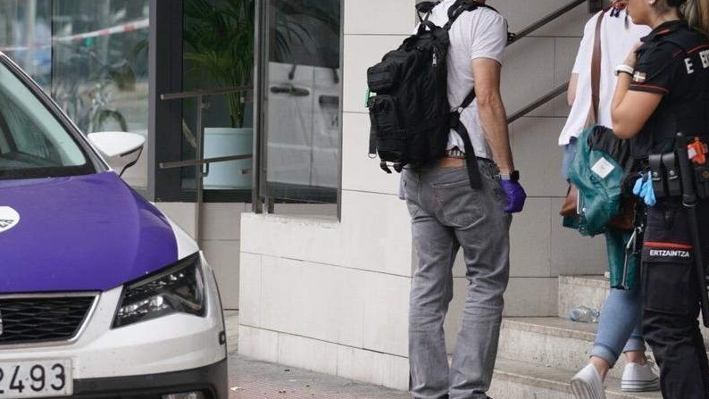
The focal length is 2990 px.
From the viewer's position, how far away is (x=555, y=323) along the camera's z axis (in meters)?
14.7

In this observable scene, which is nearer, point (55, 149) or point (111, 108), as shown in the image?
point (55, 149)

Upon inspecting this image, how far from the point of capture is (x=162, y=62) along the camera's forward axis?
20.8 m

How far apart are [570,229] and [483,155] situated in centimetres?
270

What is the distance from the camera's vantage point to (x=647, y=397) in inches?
493

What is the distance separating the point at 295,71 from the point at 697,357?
6.24m

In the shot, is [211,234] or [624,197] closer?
[624,197]

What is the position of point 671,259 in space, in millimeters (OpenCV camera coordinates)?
(1181, 223, 11171)

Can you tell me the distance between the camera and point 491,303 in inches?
508

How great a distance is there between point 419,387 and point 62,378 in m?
4.20

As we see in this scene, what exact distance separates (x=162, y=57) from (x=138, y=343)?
38.0 feet

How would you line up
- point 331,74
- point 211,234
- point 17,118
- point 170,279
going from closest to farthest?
point 170,279
point 17,118
point 331,74
point 211,234

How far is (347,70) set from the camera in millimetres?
15885

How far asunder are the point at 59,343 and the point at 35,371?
5.8 inches

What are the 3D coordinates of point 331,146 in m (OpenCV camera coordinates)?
(-0.13, -0.29, 16.74)

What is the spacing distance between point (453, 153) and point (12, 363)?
4023 millimetres

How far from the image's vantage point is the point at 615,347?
1208 centimetres

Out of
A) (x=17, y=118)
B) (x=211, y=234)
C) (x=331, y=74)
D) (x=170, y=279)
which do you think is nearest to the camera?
(x=170, y=279)

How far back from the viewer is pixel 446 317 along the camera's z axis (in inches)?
595

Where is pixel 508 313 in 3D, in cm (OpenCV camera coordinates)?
(78, 58, 1524)

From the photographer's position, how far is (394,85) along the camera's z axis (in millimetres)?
12595

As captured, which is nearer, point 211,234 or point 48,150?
point 48,150

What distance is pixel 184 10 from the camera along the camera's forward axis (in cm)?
2103
